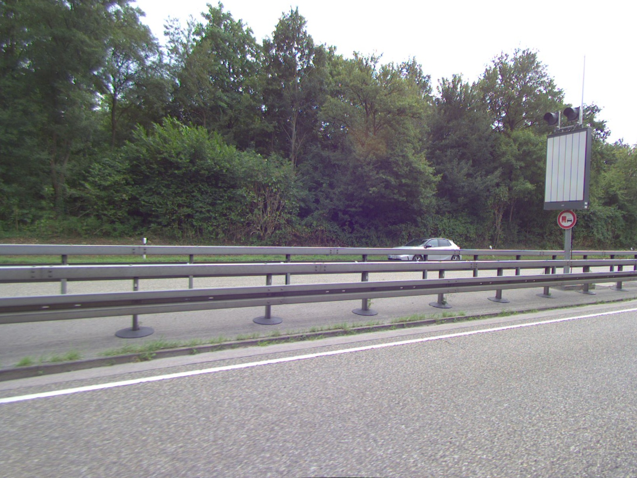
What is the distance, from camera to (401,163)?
25.9m

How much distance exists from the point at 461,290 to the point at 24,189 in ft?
70.7

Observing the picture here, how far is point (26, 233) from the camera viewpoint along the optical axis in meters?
20.1

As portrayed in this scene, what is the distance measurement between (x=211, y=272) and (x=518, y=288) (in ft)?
28.3

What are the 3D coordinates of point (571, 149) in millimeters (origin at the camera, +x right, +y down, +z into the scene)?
(7828, -2644, 11643)

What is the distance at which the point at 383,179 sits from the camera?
26938mm

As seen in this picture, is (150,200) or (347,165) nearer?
(150,200)

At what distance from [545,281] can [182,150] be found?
18505mm

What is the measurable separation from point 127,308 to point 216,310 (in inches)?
71.5

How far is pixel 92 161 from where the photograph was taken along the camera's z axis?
21.0 metres

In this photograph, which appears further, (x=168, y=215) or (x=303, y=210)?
(x=303, y=210)

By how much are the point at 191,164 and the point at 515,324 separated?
19098mm

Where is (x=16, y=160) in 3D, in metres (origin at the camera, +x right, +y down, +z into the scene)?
(-14.32, -3.56, 19.71)

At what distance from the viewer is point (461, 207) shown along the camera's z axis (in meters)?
38.4

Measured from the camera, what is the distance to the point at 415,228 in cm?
3000

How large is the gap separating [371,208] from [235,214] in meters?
10.2

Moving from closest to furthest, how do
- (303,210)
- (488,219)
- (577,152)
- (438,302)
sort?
1. (438,302)
2. (577,152)
3. (303,210)
4. (488,219)

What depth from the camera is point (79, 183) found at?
23000 mm

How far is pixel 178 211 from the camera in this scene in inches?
872

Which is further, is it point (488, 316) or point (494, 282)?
point (494, 282)

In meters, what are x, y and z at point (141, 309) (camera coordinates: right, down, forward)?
(-2.41, 0.93, 5.52)

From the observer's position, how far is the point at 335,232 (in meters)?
27.1

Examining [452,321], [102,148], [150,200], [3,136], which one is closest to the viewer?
[452,321]
